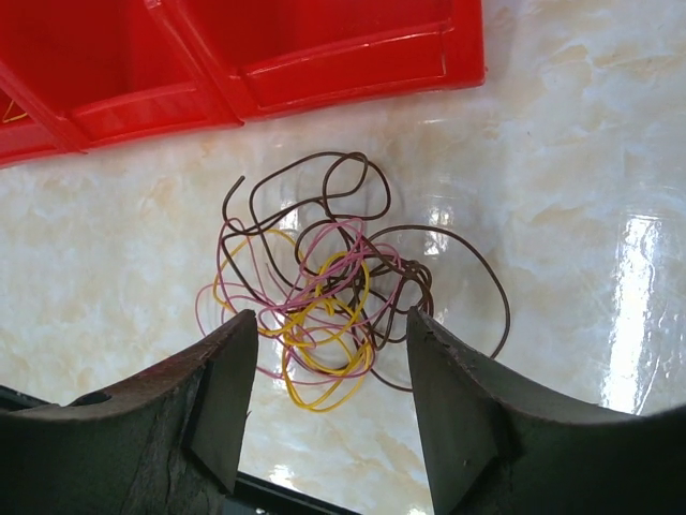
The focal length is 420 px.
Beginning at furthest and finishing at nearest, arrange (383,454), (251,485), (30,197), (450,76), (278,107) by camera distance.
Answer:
(30,197)
(251,485)
(383,454)
(278,107)
(450,76)

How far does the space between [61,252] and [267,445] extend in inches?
8.64

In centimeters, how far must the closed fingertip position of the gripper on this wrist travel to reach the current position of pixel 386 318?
8.0

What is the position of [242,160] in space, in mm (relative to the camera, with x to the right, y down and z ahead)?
(-60, -60, 251)

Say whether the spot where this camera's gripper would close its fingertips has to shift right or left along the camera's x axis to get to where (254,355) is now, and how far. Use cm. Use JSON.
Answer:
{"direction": "left", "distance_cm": 2.6}

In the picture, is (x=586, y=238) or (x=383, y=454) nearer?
(x=586, y=238)

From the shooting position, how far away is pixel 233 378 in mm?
111

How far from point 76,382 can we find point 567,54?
1.280ft

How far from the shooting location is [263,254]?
0.251 m

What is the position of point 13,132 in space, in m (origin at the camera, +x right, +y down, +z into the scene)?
(-0.211, -0.082, 0.266)

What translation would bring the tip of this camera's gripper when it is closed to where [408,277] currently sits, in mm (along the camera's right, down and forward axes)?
(38, -12, 68)

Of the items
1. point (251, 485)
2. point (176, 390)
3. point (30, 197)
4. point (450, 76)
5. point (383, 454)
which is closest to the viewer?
point (176, 390)

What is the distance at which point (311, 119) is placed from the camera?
232 millimetres

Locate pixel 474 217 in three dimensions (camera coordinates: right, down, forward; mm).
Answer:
(63, -21, 203)

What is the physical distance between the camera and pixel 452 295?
21.0 centimetres

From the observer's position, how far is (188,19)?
0.566 ft

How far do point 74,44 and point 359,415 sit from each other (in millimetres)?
277

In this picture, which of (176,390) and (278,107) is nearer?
(176,390)

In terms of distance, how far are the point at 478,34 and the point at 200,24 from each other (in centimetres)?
11.3

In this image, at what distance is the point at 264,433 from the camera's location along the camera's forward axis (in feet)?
0.858

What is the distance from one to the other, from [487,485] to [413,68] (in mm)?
157

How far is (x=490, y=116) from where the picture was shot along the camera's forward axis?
19.6 centimetres

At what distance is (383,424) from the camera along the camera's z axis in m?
0.230

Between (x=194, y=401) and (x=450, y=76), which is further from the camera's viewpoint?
(x=450, y=76)

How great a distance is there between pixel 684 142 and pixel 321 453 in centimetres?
23.5

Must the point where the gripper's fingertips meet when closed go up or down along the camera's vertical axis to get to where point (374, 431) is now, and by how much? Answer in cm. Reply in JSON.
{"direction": "down", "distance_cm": 7.4}

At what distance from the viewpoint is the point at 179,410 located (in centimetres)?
7.3
